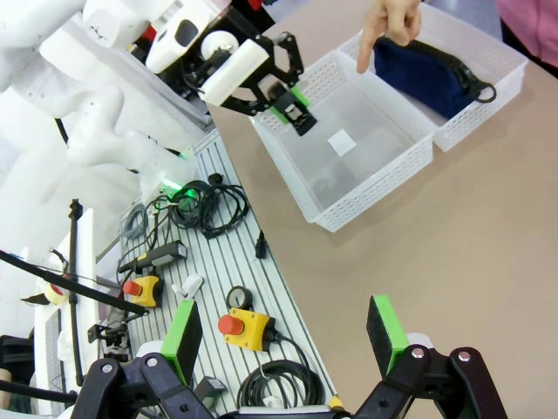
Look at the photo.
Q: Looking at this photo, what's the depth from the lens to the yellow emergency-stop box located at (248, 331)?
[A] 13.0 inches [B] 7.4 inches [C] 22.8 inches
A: [C]
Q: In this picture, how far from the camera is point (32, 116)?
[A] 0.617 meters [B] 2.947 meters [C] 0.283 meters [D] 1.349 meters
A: [D]
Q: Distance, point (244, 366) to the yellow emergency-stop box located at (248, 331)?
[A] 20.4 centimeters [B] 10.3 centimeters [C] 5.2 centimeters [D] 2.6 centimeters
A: [B]
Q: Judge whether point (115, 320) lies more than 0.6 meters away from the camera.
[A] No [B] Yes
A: [B]
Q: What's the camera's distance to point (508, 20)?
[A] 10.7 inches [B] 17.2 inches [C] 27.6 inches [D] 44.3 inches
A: [B]
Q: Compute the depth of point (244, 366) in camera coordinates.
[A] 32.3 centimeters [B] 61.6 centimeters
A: [B]
